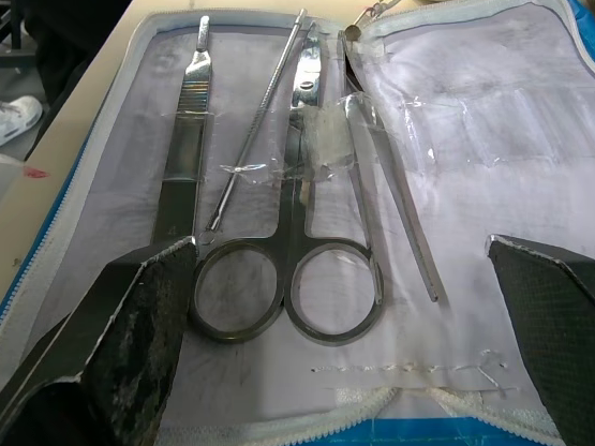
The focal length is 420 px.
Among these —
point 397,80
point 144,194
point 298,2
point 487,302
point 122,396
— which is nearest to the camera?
point 122,396

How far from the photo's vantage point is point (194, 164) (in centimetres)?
11.8

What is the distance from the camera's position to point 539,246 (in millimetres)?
87

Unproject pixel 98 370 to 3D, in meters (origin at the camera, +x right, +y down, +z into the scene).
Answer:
(-0.026, 0.019, 0.055)

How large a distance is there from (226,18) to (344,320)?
5.40 inches

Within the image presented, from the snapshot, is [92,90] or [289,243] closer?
[289,243]

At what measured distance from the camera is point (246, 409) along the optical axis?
78 mm

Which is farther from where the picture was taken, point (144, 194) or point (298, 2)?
point (298, 2)

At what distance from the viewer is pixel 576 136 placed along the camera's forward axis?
116 mm

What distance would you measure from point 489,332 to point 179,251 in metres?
0.07

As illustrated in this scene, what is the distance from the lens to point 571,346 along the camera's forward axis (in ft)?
0.22

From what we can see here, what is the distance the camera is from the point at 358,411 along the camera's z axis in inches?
2.99

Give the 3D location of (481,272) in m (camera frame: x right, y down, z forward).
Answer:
(0.041, 0.011, 0.093)

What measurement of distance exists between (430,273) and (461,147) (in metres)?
0.04

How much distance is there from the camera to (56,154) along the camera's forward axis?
0.13 meters

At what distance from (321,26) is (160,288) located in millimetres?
129

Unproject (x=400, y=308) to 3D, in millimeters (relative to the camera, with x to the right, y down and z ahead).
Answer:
(22, 18, 89)

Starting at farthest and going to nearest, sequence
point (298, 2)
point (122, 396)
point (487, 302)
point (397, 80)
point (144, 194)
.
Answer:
point (298, 2) → point (397, 80) → point (144, 194) → point (487, 302) → point (122, 396)

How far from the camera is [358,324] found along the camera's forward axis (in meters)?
0.09

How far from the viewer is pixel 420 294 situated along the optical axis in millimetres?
91

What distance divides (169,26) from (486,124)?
12.5 cm

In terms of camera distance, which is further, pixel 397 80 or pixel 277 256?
pixel 397 80

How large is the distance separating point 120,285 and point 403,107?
3.85 inches
